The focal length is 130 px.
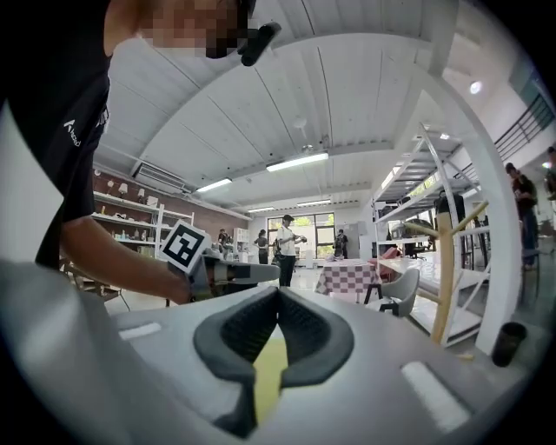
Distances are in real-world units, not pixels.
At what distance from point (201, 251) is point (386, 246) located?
6.53 m

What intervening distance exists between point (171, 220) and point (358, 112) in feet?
19.07

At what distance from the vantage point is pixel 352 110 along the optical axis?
1596 millimetres

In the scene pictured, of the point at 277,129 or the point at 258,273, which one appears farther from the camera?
the point at 277,129

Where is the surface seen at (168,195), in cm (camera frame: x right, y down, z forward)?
(-406.4, -92.8, 392.1)

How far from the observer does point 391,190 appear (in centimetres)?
194.9

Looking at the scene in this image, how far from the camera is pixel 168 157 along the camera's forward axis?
2.49 metres

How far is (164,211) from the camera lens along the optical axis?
10.198 ft

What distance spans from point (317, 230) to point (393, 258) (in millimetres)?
3314

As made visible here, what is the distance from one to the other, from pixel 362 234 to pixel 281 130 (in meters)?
5.41

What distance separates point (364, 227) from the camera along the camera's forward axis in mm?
5332

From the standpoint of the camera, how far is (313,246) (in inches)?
223.28

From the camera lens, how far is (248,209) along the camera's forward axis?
5.81 metres

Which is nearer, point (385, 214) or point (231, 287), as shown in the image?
point (231, 287)

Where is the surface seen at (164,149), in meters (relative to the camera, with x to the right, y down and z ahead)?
(-2.623, -1.637, 2.213)

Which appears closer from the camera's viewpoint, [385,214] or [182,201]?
[385,214]

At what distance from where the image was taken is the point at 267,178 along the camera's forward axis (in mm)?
3915

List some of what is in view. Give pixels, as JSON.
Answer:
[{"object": "tall post", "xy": [446, 279]}]
